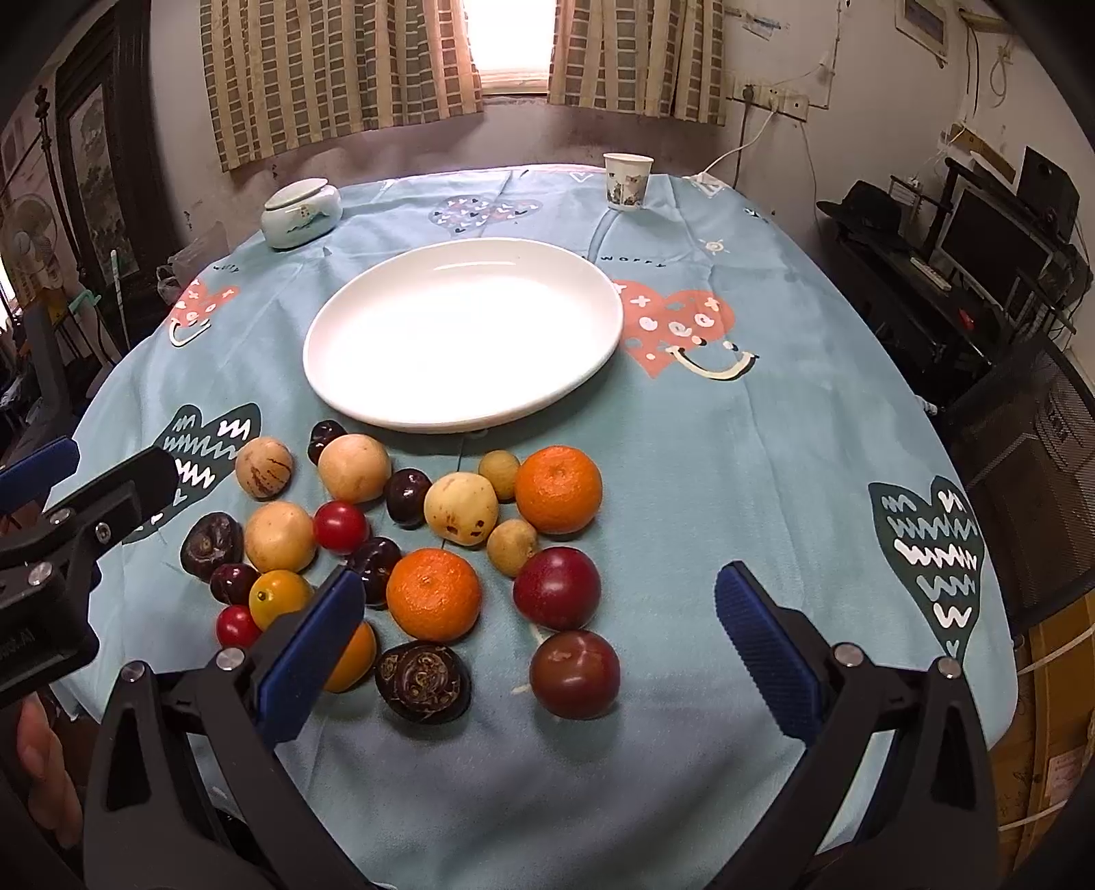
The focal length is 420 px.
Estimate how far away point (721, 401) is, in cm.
29.1
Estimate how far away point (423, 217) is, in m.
0.537
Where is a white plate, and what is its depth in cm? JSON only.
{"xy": [477, 332], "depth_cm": 33.7}
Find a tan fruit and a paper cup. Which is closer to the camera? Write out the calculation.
Tan fruit: at (462, 502), depth ≈ 20.7 cm
Paper cup: at (625, 171), depth ≈ 49.0 cm
Compare the depths: 20.7 < 49.0
Closer: tan fruit
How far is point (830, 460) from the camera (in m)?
0.250
